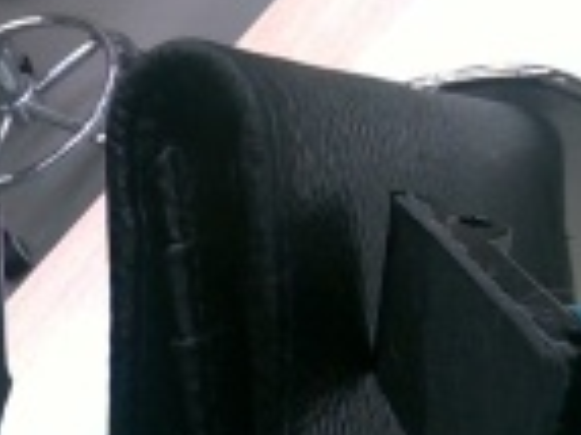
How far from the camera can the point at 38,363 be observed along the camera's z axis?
0.360 m

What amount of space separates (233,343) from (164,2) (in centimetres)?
142.9

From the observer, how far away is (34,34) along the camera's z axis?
4.754 ft

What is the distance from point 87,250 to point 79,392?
0.084 meters

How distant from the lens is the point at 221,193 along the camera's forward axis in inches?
3.91

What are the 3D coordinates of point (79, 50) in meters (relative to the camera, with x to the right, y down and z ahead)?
(-0.328, -0.258, 1.341)

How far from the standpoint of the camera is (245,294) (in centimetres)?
10.0

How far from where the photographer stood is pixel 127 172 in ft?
0.330

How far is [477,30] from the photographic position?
1.285ft

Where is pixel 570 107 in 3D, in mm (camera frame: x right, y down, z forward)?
(67, -27, 237)

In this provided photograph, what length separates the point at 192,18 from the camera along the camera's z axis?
1424 mm

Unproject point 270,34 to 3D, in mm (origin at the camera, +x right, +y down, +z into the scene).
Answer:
(-12, -90, 448)

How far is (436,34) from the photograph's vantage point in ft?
1.299

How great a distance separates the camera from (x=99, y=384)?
329 mm

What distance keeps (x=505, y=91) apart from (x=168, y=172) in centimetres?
15.2
